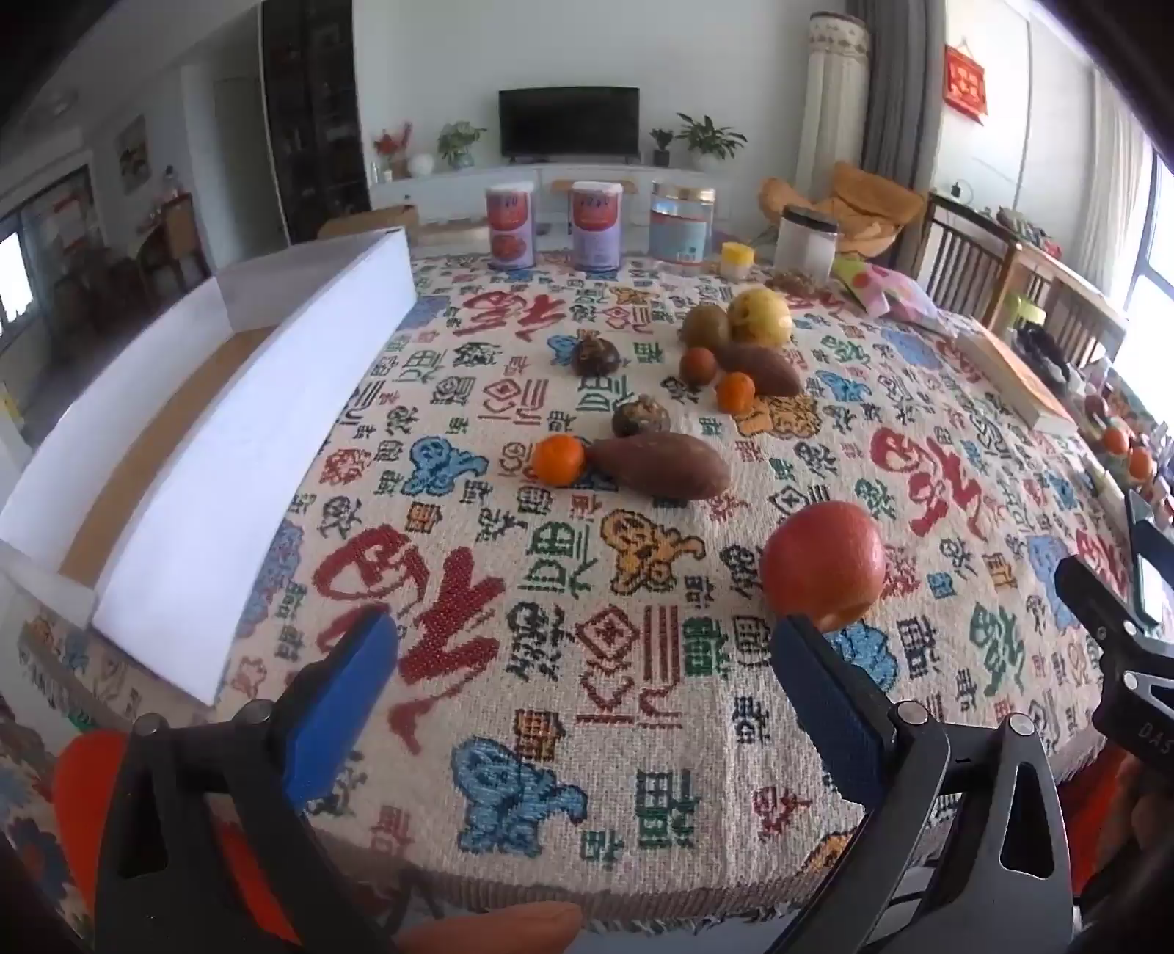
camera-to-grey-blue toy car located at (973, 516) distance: Not in frame
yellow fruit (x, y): (760, 318)
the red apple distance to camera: 7.0 inches
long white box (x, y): (221, 441)
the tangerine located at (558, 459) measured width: 1.4 inches
